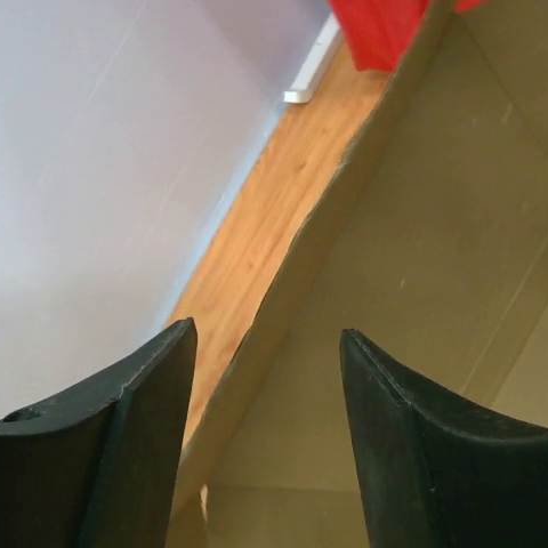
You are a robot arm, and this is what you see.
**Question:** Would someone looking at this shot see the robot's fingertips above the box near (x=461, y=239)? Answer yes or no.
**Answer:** No.

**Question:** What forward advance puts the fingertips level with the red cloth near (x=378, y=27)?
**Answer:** Around 43.0 cm to go.

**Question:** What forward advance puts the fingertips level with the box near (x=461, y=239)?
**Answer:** Around 10.8 cm to go.

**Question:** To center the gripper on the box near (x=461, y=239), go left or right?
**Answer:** right

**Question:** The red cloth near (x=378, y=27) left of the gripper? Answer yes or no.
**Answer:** No

